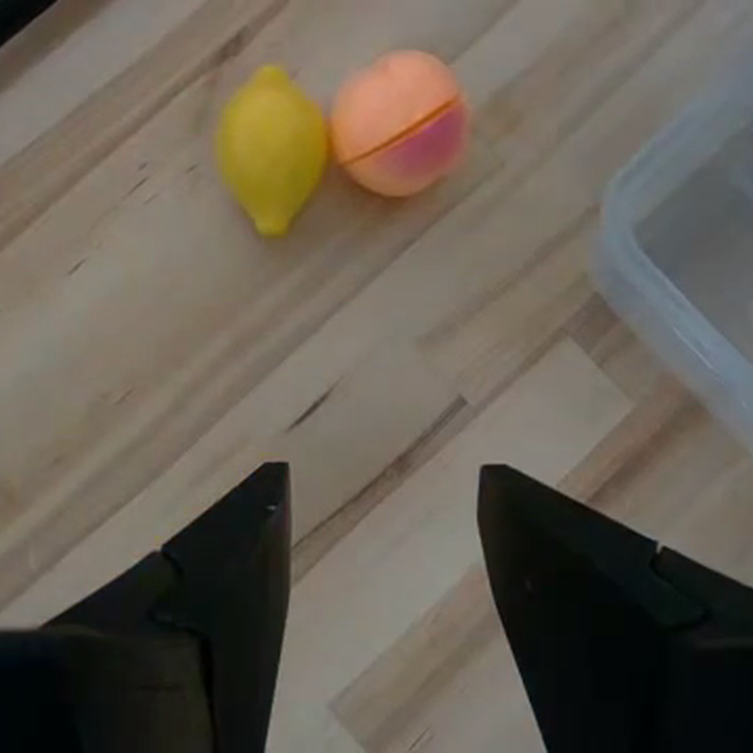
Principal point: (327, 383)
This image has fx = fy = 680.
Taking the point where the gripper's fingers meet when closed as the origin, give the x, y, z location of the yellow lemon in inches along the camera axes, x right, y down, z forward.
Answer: (-1.2, -4.1, 5.4)
